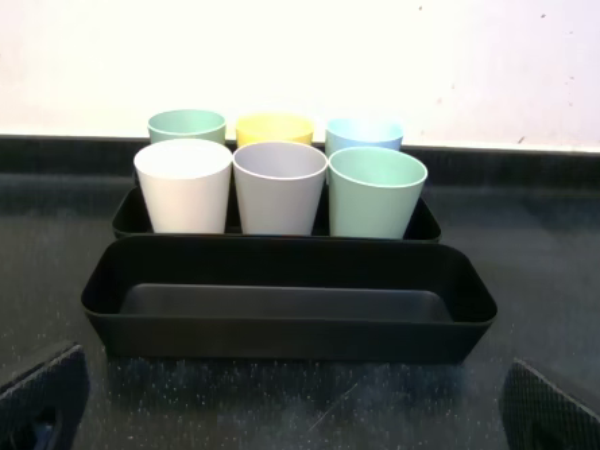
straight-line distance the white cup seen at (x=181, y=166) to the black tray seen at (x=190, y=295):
105 mm
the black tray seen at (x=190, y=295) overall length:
259 mm
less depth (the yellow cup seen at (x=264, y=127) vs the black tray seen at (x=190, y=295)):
The black tray
